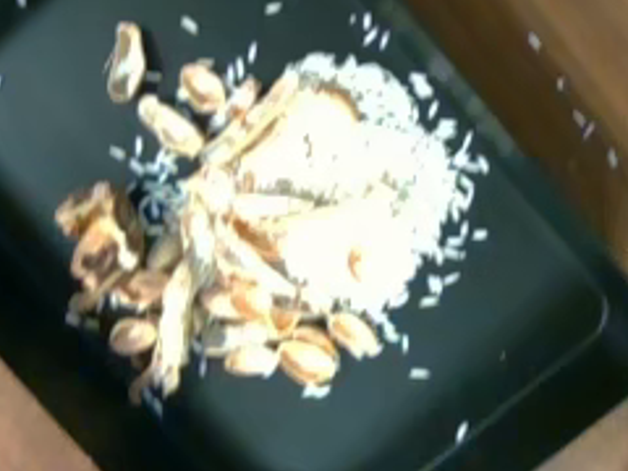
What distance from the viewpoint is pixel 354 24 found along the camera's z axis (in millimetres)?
321

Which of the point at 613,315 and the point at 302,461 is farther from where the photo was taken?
the point at 302,461

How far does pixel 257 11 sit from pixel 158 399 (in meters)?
0.159

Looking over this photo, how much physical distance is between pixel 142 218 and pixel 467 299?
0.431 feet

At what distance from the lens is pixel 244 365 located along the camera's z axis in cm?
34.9

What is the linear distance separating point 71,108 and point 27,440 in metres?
0.135

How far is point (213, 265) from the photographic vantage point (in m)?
0.341

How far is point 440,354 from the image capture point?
0.339 m

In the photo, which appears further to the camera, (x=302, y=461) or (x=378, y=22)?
(x=302, y=461)

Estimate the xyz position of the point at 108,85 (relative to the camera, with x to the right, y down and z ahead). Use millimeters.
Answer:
(-78, -59, 337)

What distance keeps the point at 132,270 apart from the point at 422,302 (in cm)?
11.5

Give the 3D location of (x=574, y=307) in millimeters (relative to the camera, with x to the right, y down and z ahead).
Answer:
(103, 28, 330)

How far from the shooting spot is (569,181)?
1.048 feet

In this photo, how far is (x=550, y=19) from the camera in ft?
1.020

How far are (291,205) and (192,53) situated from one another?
0.070 metres

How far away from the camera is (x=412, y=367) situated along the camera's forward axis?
34.2cm

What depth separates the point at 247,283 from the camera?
0.340m

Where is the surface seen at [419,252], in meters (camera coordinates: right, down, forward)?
(0.042, 0.006, 0.332)

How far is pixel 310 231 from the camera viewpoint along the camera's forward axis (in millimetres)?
332

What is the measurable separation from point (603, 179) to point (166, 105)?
17.2 cm

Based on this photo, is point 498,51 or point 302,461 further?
point 302,461
